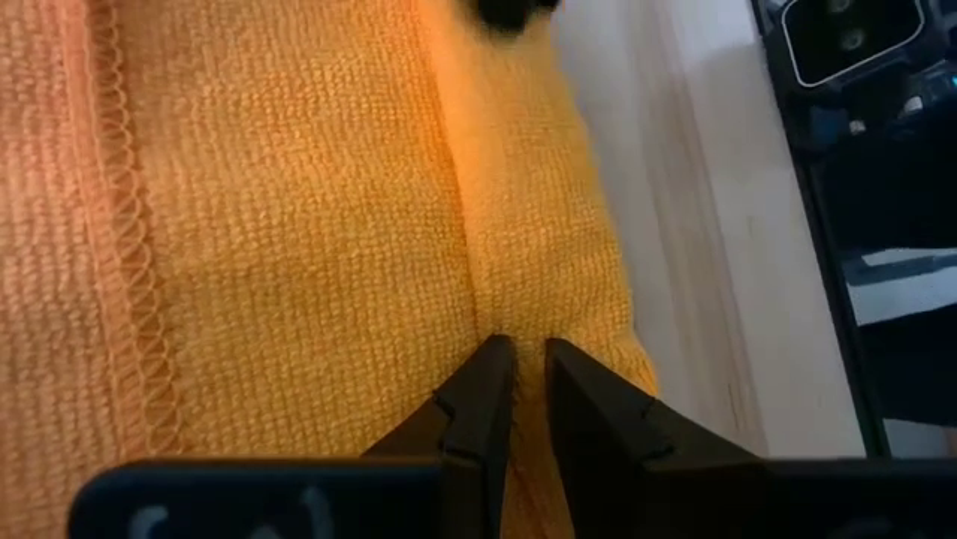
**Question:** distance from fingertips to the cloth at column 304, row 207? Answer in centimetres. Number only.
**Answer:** 5.8

